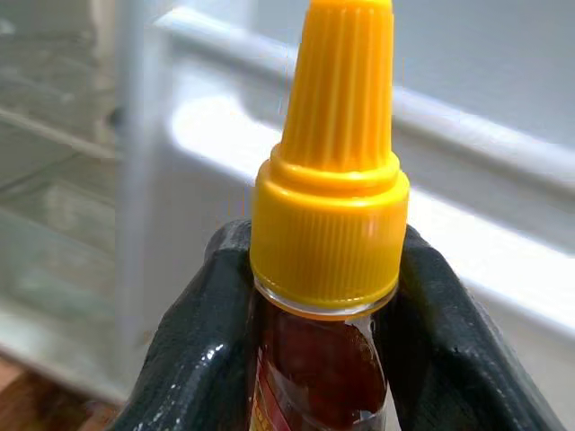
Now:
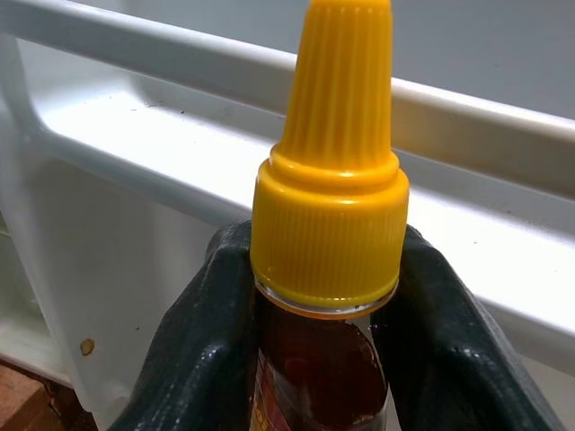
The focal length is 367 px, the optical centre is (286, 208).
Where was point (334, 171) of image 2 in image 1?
moved
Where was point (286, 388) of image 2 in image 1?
on the gripper
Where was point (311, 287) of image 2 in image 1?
moved
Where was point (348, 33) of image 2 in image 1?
moved
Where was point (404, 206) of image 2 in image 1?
on the gripper
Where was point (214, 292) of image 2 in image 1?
on the gripper
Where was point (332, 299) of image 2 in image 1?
moved
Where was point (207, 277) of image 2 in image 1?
on the gripper
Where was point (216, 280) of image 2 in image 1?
on the gripper
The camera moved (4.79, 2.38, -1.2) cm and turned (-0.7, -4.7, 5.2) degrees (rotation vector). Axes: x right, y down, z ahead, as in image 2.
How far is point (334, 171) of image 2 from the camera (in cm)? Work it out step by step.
Same point in image 1: it moved, so can't triangulate
Depth ≈ 5.7 cm
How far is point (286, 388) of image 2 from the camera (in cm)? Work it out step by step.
Same point in image 1: it moves with the camera, so can't triangulate
Depth ≈ 7.1 cm
